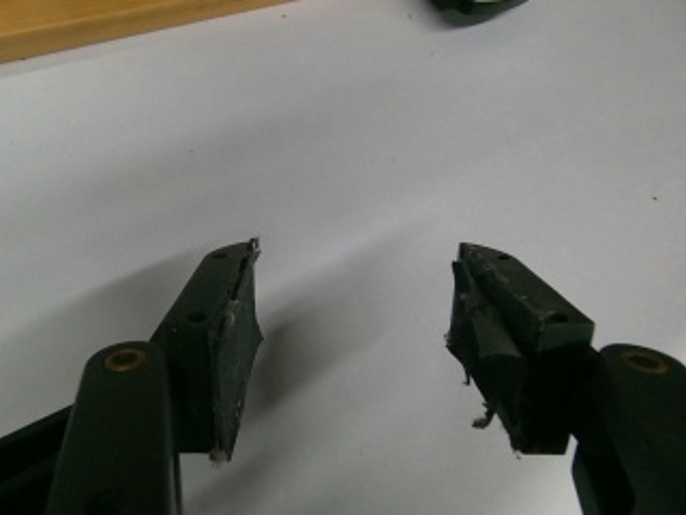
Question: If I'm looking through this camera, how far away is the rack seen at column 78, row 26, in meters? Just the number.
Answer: 0.126

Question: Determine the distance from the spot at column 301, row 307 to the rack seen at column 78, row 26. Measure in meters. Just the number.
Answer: 0.102

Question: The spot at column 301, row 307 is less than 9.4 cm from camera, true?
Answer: no

